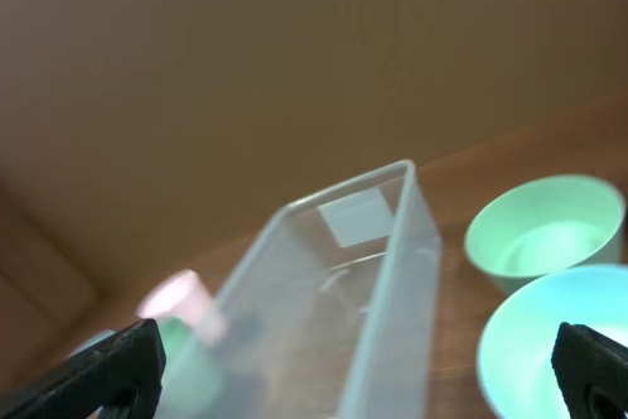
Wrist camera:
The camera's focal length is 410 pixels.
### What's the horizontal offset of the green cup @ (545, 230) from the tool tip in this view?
right: 0.158 meters

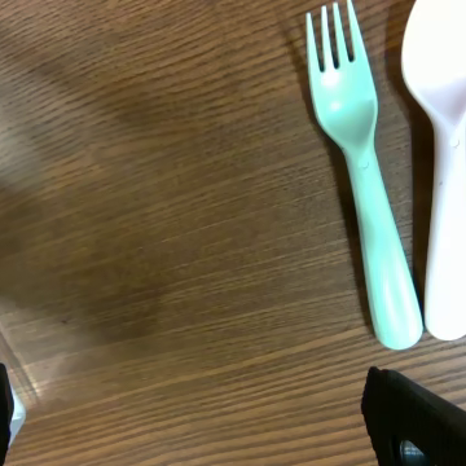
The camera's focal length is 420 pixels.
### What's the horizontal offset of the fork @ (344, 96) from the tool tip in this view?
right: 0.060 meters

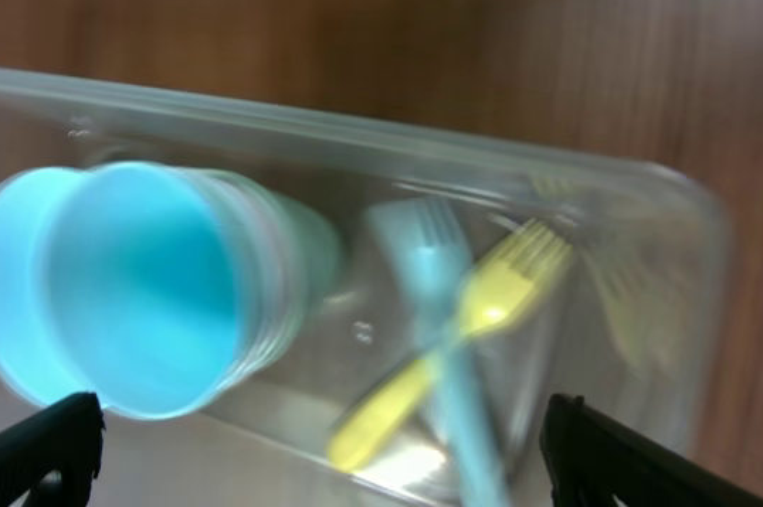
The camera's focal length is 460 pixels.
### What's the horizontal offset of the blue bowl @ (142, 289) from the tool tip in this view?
left: 0.063 meters

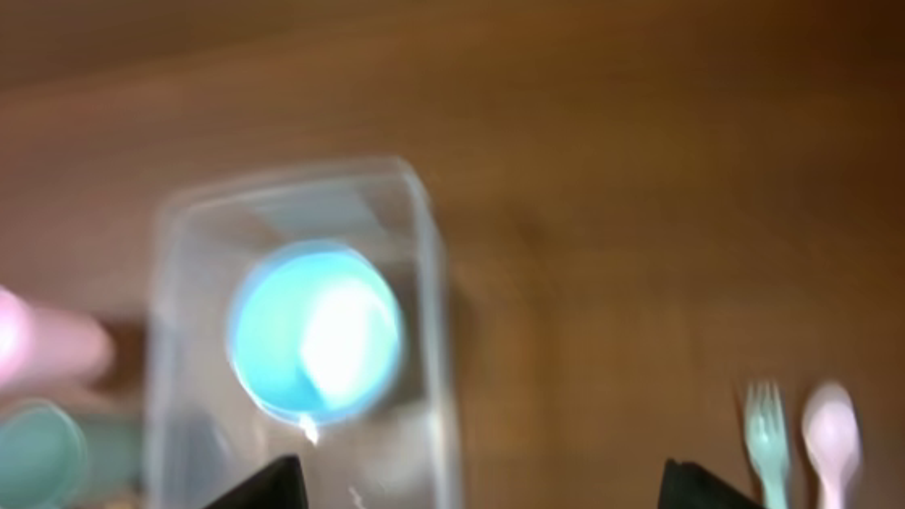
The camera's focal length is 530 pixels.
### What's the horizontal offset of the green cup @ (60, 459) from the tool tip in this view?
left: 0.313 meters

